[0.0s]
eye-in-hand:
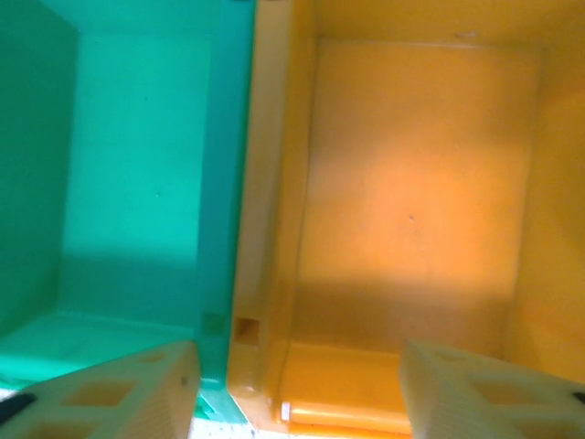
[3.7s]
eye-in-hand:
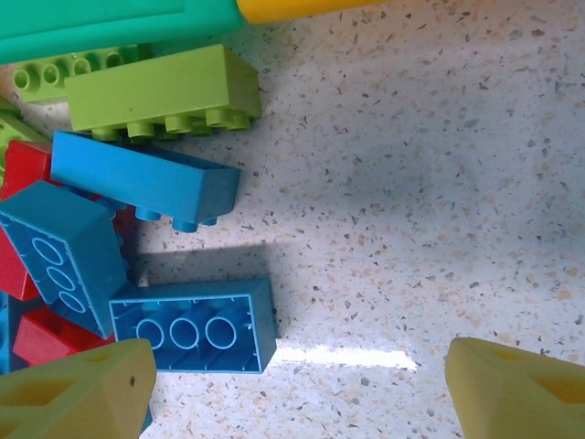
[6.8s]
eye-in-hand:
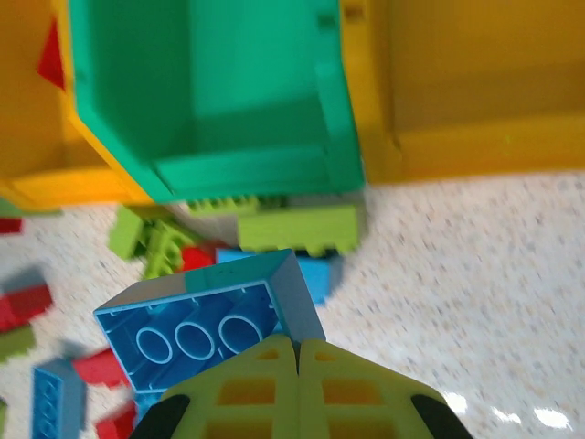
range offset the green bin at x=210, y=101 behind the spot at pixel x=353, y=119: 81mm
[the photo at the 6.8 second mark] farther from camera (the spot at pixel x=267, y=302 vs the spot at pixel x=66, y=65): The spot at pixel x=66, y=65
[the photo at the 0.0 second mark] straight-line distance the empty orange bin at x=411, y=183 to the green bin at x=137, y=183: 134mm
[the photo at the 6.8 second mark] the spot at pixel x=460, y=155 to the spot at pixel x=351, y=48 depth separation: 29mm
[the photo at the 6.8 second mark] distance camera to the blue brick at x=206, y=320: 101mm
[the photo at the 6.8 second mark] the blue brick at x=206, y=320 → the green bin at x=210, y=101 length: 160mm
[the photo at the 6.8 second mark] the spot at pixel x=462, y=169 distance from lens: 151mm
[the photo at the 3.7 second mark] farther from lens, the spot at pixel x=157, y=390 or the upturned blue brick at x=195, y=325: The spot at pixel x=157, y=390
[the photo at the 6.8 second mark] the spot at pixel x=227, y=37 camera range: 214mm
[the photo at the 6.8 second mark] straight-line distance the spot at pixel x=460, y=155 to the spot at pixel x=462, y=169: 7mm
